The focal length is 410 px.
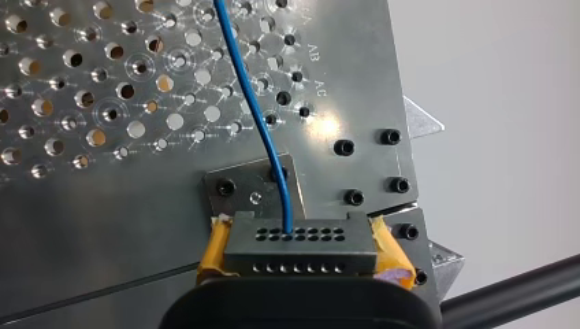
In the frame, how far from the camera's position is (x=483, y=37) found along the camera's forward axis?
11.57 inches

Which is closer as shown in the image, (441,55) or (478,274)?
(441,55)

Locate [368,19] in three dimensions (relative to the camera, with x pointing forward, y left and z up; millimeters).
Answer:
(236, -44, 89)

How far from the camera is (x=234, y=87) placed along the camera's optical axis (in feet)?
0.733

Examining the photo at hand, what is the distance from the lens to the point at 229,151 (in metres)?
0.226

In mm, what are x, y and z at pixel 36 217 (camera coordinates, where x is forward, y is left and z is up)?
(209, 129, -21)

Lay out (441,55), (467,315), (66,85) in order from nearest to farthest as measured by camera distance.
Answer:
(66,85) → (441,55) → (467,315)

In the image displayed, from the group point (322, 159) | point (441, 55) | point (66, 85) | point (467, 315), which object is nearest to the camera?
point (66, 85)

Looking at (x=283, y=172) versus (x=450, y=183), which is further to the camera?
(x=450, y=183)

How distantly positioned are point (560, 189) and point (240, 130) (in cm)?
26.4

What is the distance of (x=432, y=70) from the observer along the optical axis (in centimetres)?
28.8

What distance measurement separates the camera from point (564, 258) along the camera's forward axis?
339 millimetres

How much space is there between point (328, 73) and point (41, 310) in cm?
19.9

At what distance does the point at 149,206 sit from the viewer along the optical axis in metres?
0.220

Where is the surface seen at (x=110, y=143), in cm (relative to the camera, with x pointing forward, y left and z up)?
(21.2, 9.3, 1.7)

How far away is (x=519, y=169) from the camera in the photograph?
1.036 ft

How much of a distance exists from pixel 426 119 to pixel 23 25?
0.752ft

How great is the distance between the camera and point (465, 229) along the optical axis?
1.022 ft

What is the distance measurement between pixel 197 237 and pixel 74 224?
0.204ft

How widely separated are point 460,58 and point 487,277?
0.169 m

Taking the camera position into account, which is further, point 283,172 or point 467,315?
point 467,315

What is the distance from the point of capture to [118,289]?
22.3 centimetres

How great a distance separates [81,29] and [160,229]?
108 millimetres
